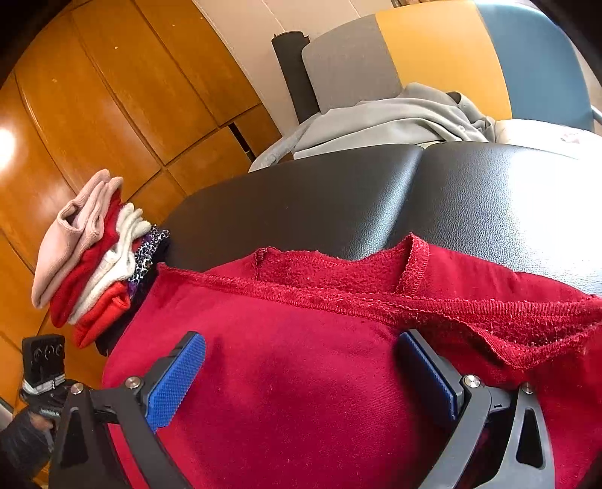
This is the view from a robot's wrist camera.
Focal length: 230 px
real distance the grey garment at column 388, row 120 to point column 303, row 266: 55 cm
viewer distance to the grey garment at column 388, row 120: 50 cm
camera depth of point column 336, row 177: 31 cm
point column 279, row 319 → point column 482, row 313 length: 12 cm
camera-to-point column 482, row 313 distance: 9 cm
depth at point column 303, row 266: 19 cm
